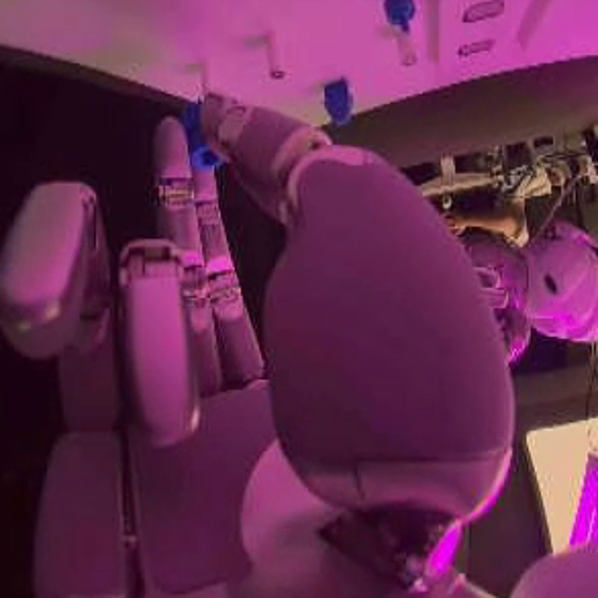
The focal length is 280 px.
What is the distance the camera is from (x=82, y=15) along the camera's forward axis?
0.06 m

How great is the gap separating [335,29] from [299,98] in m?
0.08

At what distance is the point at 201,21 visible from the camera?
0.303ft

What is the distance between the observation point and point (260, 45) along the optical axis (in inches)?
4.76

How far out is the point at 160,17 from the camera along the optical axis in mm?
82

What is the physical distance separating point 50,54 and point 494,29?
0.803ft

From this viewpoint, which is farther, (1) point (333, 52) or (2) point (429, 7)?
(1) point (333, 52)

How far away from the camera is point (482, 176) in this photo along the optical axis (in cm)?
127.7

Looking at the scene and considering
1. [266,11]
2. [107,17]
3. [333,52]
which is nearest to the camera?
[107,17]

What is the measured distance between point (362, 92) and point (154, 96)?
0.533ft

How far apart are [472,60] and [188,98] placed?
0.20 meters

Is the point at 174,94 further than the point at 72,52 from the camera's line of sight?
Yes

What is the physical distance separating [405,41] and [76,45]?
0.570 ft

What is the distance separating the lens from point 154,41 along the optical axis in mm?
95

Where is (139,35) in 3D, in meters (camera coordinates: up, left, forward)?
(0.095, 0.073, 0.088)

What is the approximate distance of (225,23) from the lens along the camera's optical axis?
0.320ft

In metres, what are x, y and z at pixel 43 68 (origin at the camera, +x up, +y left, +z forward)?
(0.085, 0.126, 0.076)

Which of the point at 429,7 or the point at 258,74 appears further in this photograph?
the point at 258,74

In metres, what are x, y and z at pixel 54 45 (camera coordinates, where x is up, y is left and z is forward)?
(0.088, 0.113, 0.070)

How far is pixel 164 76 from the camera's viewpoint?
0.12m

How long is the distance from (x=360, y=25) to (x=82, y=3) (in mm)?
136

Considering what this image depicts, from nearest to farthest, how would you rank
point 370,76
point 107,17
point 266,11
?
point 107,17 < point 266,11 < point 370,76

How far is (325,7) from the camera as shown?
0.324 ft
